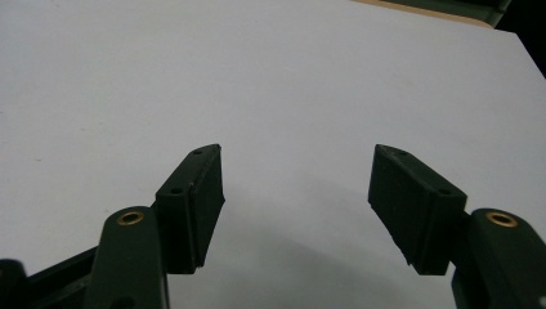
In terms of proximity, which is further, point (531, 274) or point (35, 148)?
point (35, 148)

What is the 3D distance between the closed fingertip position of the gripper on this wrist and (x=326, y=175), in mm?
43

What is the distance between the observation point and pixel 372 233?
12.9cm

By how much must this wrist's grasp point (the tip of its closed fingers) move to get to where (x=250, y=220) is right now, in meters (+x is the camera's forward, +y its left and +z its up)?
(0.016, 0.019, -0.024)

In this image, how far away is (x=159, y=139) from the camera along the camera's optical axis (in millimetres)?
159

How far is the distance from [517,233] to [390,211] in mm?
32

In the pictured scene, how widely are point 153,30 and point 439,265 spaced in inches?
10.63

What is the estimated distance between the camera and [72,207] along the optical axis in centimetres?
12.6

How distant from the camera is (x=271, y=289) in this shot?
109 mm

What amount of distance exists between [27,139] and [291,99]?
15.6 centimetres

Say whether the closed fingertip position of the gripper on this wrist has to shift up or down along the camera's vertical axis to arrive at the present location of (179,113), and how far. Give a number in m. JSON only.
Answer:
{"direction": "up", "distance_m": 0.032}

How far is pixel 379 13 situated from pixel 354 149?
0.754 feet

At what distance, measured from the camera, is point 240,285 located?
10.9 cm

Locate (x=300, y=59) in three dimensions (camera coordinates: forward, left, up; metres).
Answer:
(0.231, -0.023, 0.078)

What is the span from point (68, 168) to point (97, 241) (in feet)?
0.159

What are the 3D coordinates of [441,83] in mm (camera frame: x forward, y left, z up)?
(224, -136, 57)

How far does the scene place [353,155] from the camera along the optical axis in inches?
6.38

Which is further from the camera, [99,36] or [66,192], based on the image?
[99,36]

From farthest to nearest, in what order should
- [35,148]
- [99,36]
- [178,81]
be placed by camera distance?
[99,36]
[178,81]
[35,148]

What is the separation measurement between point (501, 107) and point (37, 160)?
0.301 meters

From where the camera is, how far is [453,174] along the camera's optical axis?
15.8cm

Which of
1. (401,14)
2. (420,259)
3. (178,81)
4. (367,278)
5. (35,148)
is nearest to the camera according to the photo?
(420,259)

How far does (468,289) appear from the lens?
0.063m

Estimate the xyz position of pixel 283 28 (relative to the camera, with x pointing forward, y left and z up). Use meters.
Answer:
(0.269, -0.011, 0.121)

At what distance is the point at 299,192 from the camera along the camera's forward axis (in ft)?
0.463

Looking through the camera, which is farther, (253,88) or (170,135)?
(253,88)

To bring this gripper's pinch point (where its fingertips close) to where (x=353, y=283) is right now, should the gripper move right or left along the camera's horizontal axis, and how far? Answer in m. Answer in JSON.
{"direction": "right", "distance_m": 0.024}
